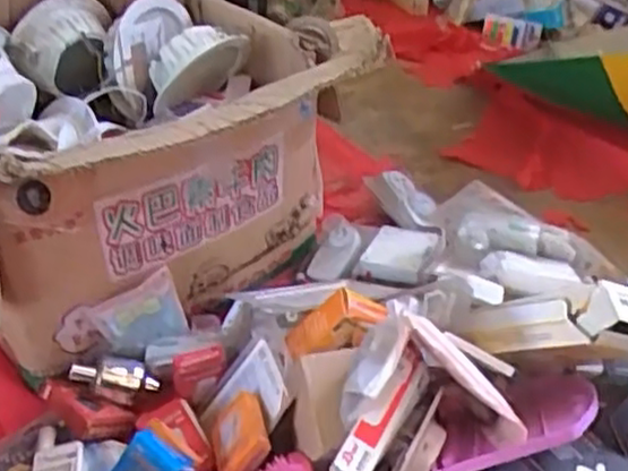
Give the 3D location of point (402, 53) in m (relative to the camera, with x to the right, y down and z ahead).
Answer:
(0.208, -0.428, 1.887)

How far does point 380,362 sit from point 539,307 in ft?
0.651

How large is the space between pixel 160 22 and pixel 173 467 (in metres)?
0.687

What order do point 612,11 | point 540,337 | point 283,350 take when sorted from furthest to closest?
1. point 612,11
2. point 283,350
3. point 540,337

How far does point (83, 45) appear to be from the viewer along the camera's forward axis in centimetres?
116.7

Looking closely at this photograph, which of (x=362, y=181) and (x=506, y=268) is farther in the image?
(x=362, y=181)

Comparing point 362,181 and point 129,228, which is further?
point 362,181

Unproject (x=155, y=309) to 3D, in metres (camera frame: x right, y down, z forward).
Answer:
(-0.202, 0.094, 1.025)

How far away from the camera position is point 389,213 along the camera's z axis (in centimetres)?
133.8

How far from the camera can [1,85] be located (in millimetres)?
1111

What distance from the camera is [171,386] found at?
1.067m

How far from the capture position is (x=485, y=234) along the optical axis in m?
1.058

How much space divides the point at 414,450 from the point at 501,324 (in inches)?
6.87

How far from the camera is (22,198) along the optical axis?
895 mm

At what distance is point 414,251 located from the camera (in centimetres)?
118.6

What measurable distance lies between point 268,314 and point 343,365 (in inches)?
8.77

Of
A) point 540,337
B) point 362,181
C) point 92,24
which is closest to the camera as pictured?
point 540,337

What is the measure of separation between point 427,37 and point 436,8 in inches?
9.47

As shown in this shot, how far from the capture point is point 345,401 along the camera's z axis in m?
0.817

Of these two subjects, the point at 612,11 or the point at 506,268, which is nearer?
the point at 506,268

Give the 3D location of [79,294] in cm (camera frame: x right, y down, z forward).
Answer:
(-28.9, 7.3, 98.7)

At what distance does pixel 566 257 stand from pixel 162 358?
537 millimetres

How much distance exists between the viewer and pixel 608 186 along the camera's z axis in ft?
4.590
